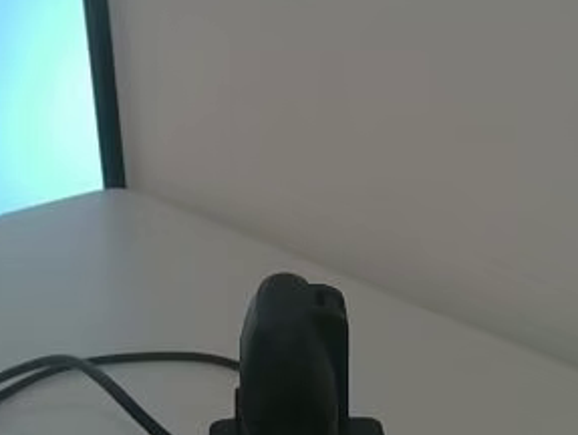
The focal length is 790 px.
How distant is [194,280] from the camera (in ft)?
1.662

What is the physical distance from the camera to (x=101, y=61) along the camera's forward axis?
27.91 inches

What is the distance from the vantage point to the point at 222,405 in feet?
1.291

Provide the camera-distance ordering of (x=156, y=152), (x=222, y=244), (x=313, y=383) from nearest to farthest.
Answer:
(x=313, y=383), (x=222, y=244), (x=156, y=152)

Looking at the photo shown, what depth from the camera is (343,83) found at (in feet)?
1.733

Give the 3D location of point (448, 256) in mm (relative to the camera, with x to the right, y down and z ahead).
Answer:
(100, 25, 503)

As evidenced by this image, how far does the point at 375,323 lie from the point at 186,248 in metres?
0.147

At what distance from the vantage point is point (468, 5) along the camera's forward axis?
0.446 m

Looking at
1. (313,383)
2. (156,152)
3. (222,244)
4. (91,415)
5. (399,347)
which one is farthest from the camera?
(156,152)

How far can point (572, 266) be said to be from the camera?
1.449 ft

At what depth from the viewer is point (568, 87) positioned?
0.416 meters

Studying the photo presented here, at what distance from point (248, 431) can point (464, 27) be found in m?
0.350

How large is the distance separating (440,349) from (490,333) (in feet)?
0.150

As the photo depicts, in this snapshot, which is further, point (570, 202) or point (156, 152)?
point (156, 152)

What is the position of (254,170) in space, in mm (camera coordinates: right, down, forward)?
(-27, -36, 613)

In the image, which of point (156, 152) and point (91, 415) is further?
point (156, 152)

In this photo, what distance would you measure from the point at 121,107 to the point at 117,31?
0.068 metres

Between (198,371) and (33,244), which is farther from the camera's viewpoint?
(33,244)

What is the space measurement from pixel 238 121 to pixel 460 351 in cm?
25.6

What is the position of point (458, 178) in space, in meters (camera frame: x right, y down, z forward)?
(0.102, -0.023, 0.485)

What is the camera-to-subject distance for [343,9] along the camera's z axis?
510 mm

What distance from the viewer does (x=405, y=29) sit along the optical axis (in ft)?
1.580

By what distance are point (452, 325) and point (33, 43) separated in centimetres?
53.2
